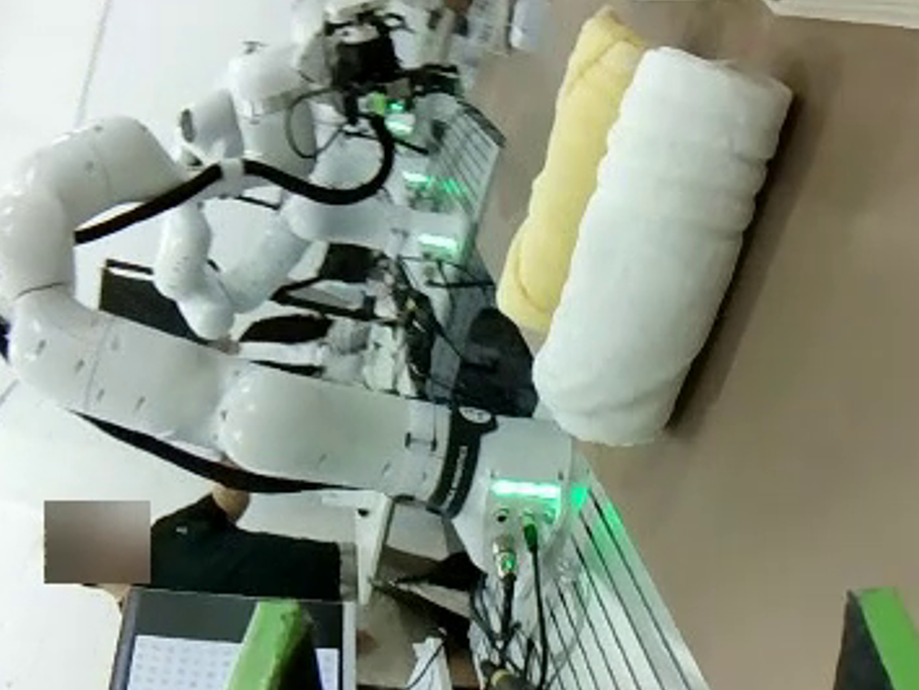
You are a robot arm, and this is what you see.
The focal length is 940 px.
- If the left and right halves of the photo were swapped, would the white towel at [691, 138] end up in the left half?
= yes
- To move the yellow towel at [606, 58] to the centre of the picture, should it be slid left or right?
= left
